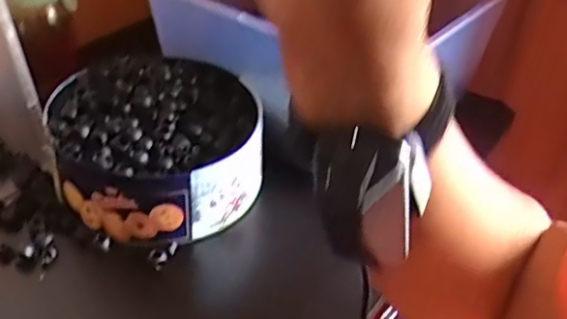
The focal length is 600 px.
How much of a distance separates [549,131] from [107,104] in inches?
24.97

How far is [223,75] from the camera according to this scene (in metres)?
0.58

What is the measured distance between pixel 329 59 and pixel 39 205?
0.38 m

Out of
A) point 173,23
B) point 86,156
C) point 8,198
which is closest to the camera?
point 86,156

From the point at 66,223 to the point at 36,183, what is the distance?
58 millimetres

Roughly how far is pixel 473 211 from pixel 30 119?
398 millimetres

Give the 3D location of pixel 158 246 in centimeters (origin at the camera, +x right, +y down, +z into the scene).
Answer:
(-10.3, 7.1, 49.3)

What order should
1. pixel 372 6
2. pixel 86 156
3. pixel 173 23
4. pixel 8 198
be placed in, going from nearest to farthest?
pixel 372 6 → pixel 86 156 → pixel 8 198 → pixel 173 23

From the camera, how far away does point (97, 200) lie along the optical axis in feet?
1.53

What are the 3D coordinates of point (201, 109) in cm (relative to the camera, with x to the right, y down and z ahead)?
(-7.4, -4.5, 54.7)

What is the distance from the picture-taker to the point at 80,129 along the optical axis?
0.48 meters

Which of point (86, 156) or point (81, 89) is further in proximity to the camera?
point (81, 89)

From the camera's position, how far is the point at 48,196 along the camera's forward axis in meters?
0.52

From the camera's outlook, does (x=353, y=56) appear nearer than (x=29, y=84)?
Yes

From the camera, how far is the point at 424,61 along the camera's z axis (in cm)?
23.0

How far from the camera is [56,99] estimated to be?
51.6 cm

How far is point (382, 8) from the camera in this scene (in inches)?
7.66

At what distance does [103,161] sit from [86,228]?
68mm

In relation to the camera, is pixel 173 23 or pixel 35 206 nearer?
pixel 35 206

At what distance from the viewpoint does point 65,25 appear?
2.066 feet

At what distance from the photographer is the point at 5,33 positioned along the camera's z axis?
0.48 m

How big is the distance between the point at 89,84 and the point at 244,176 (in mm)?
165

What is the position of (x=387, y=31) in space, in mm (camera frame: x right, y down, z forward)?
(35, -43, 203)
